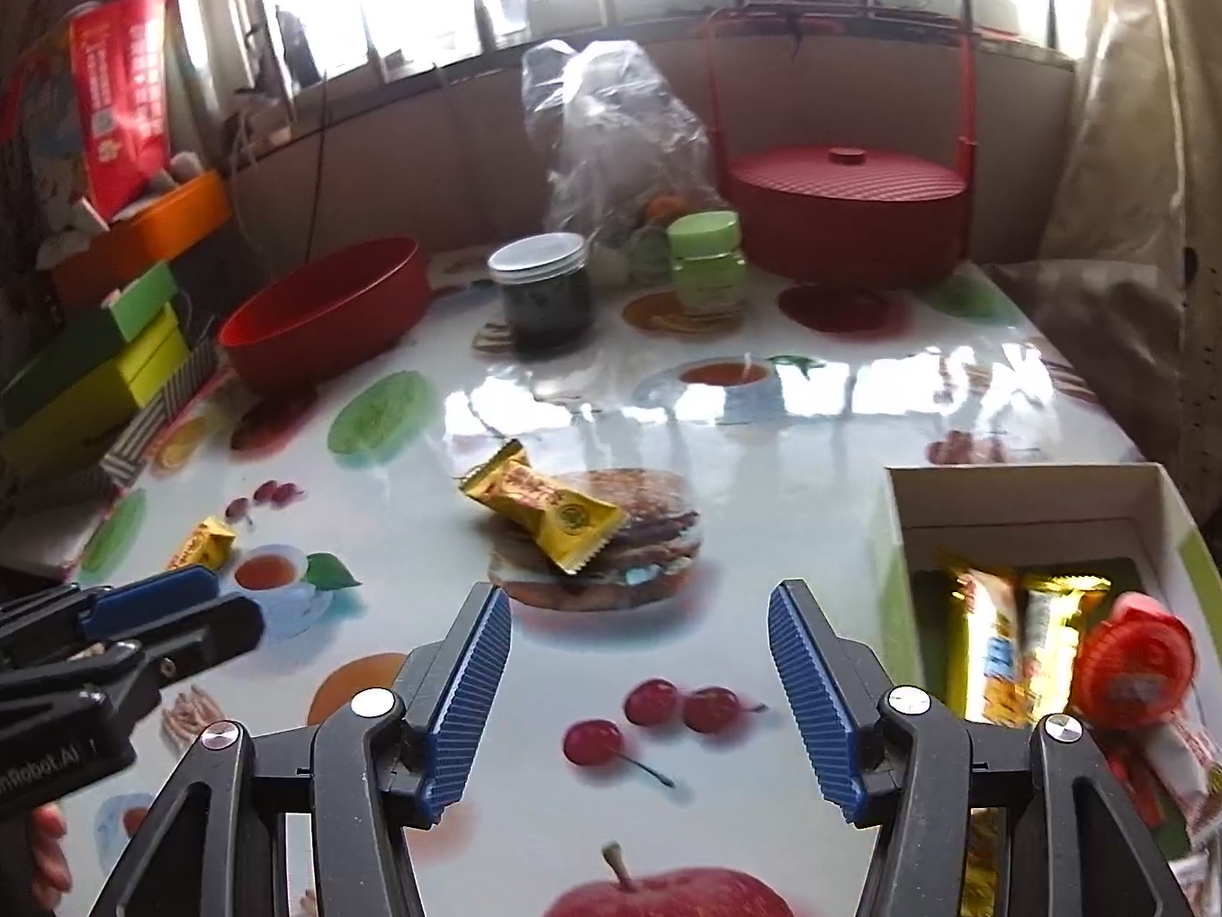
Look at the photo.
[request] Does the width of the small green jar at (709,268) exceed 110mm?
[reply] no
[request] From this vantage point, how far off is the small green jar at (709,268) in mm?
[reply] 360mm
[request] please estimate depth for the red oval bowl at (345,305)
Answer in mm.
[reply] 378mm
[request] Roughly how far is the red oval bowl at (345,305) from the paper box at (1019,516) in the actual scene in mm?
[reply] 454mm
